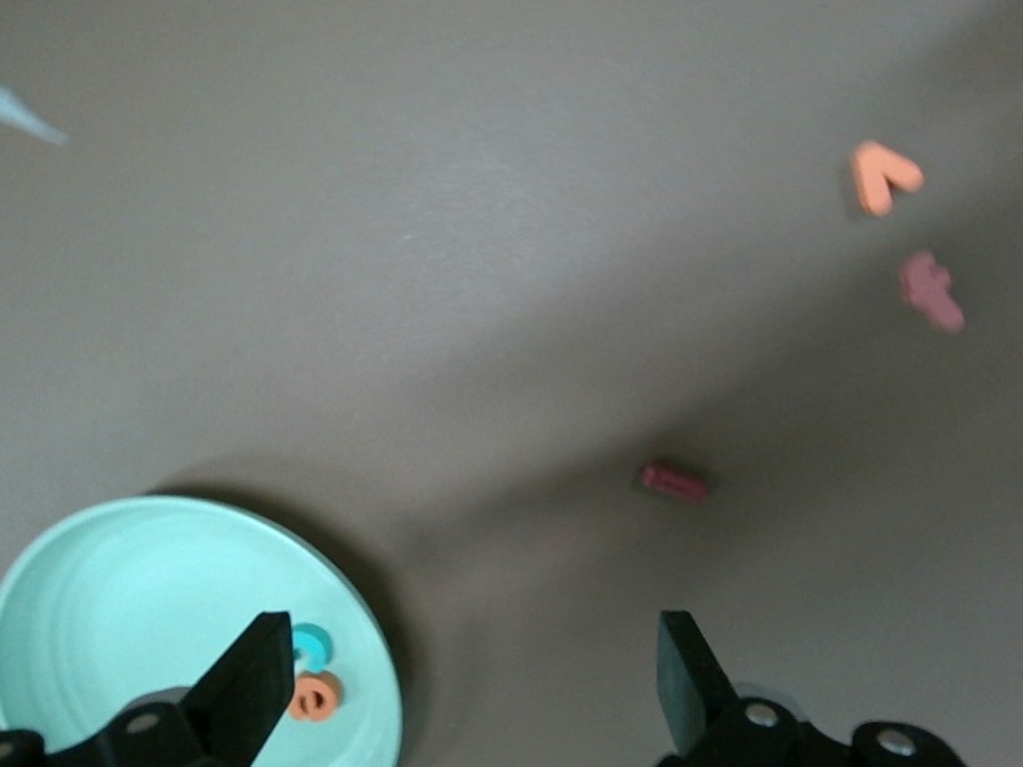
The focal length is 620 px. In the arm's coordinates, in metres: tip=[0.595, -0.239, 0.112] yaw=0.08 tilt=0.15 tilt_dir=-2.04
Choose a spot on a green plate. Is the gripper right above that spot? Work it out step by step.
Green plate: at (96, 593)
Spot straight below the gripper: (514, 471)
Offset right in the image ≈ -0.206 m
Offset up in the image ≈ -0.063 m
Image right, in the arm's axes = (cos(yaw), sin(yaw)) = (cos(0.08), sin(0.08)) = (0.997, 0.080)
Image up, in the arm's axes = (-sin(yaw), cos(yaw)) = (-0.080, 0.997)
Move = offset right * image right + offset up * image up = -0.206 * (0.997, 0.080) + (-0.063) * (-0.080, 0.997) = (-0.200, -0.079) m
New position = tip + move = (0.595, -0.239) + (-0.200, -0.079) = (0.395, -0.318) m
Distance to move = sqrt((-0.200)^2 + (-0.079)^2) = 0.215 m
Lined up (within 0.02 m)? 0.215 >= 0.02, so no
